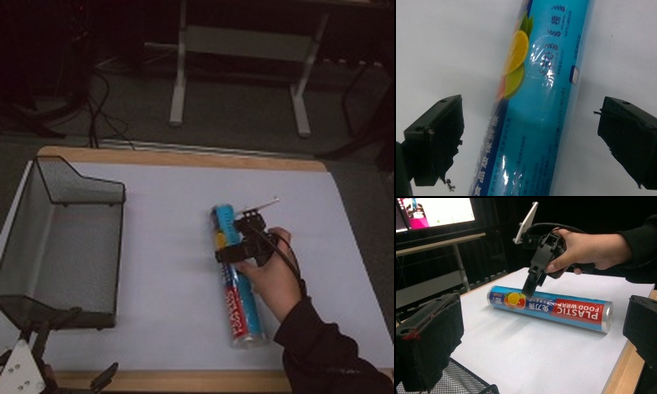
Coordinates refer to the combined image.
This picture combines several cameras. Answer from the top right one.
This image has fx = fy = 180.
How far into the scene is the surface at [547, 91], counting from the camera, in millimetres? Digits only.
111
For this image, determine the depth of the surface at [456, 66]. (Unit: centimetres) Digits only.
17.5
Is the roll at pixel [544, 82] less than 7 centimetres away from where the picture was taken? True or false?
false
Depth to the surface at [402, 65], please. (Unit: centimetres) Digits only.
17.6
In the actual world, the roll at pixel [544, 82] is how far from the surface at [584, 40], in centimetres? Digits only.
4.5
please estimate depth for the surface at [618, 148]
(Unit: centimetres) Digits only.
8.6
